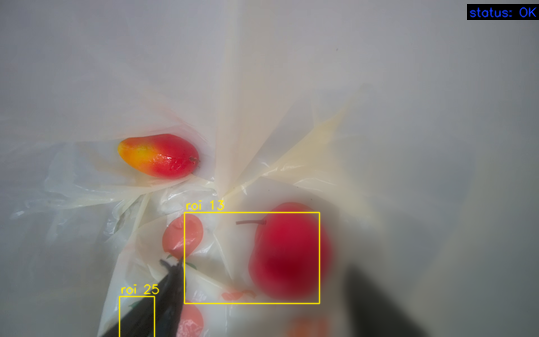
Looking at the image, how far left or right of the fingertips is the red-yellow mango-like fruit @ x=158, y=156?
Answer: Estimate: 0.104 m to the left.
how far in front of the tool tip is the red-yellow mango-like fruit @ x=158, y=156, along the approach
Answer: Approximately 0.105 m.
